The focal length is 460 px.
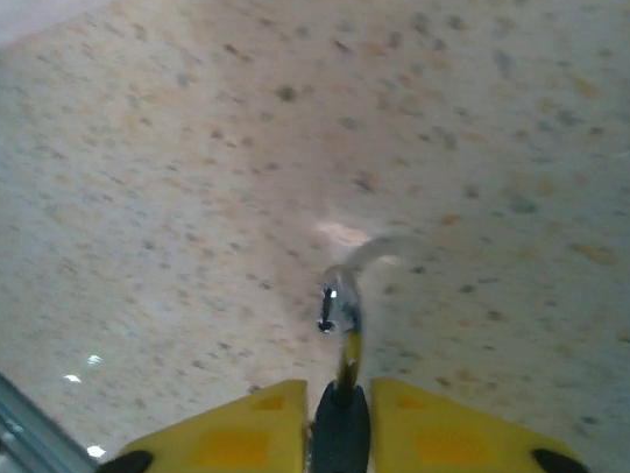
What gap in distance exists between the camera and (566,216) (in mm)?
70

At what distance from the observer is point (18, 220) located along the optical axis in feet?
0.609

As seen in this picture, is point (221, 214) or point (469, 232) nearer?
point (469, 232)

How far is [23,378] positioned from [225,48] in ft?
0.751

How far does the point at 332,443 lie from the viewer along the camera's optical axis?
90 millimetres

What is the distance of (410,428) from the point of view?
0.231ft

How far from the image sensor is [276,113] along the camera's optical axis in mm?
95

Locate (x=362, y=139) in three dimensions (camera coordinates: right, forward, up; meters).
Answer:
(0.009, 0.086, 0.018)

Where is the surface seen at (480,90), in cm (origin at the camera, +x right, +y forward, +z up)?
(2.6, 7.1, 2.3)

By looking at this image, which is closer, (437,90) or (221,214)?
(437,90)

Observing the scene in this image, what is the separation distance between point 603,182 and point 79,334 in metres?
0.189

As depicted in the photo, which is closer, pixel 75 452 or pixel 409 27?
pixel 409 27

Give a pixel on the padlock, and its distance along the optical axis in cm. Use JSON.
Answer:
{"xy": [340, 428], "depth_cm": 9.2}

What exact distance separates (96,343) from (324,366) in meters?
0.112

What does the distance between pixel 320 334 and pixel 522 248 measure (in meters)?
0.052

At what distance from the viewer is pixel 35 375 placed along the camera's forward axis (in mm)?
232

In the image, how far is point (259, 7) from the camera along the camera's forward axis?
0.090 m

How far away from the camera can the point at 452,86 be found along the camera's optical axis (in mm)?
73
